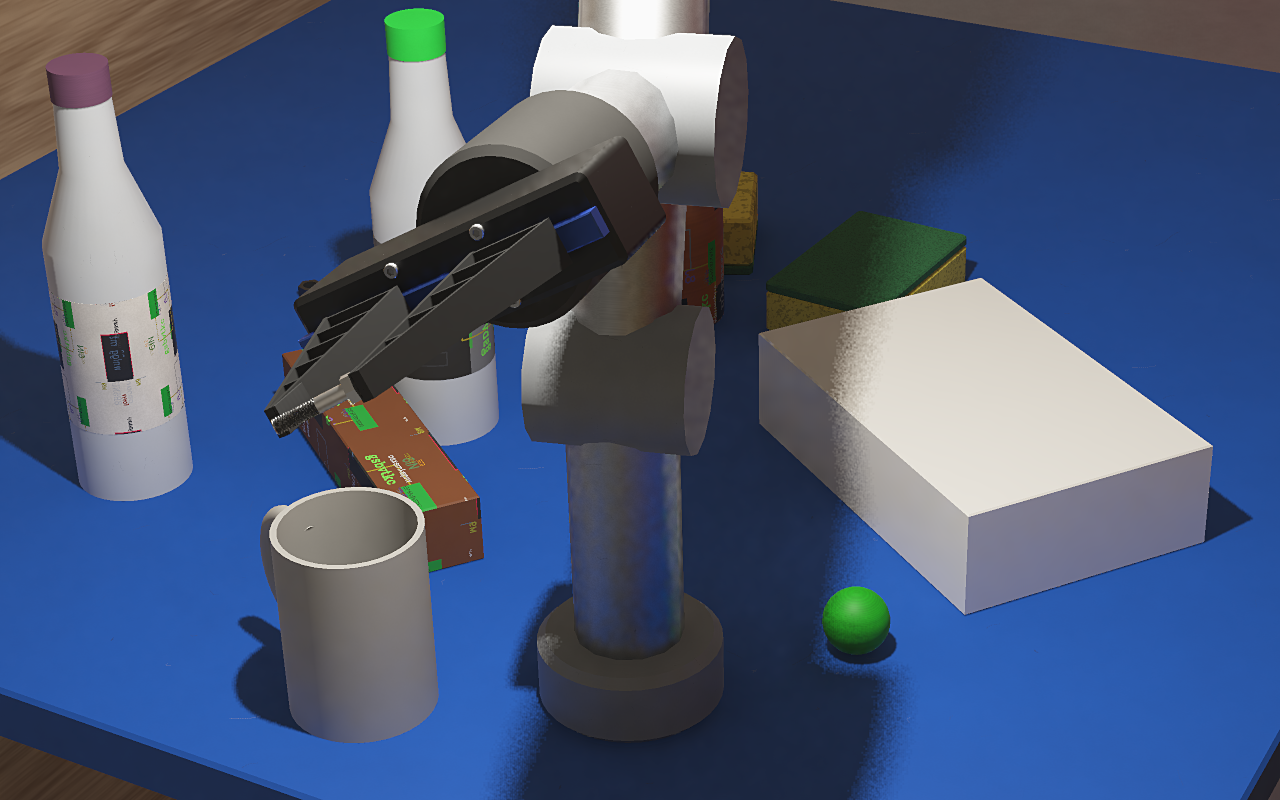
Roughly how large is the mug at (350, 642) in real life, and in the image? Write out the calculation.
Actual size ≈ 11.4 cm
Opposite edges: (338, 488), (359, 742)
Size in the image = sqrt((359 - 338)^2 + (742 - 488)^2) = 255 px
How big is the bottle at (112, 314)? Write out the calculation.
Actual size ≈ 23.6 cm
Opposite edges: (75, 53), (139, 499)
Size in the image = sqrt((139 - 75)^2 + (499 - 53)^2) = 451 px
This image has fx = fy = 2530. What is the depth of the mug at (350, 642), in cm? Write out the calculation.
Distance = focal length * actual size / size in the image = 2530 * 11.4 / 255 = 113.1 cm
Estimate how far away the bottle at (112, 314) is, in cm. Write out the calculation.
Distance = focal length * actual size / size in the image = 2530 * 23.6 / 451 = 132.4 cm
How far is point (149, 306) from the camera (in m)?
1.279
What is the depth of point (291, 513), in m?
1.132
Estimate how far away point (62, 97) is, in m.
1.229
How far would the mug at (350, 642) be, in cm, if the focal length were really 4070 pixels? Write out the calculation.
Distance = focal length * actual size / size in the image = 4070 * 11.4 / 255 = 182.0 cm
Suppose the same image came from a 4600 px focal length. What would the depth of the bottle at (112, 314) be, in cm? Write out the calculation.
Distance = focal length * actual size / size in the image = 4600 * 23.6 / 451 = 240.7 cm
